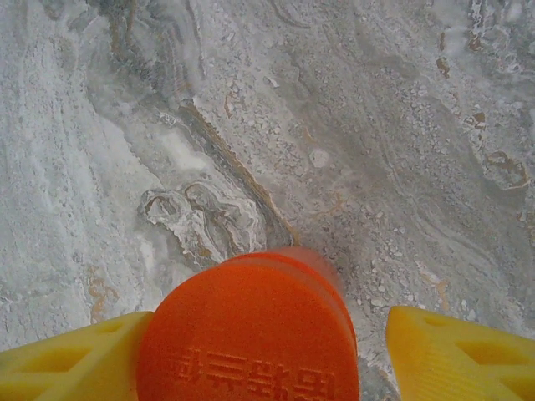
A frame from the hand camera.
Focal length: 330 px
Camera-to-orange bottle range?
0.070 m
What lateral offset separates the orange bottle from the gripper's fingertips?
0.004 m left
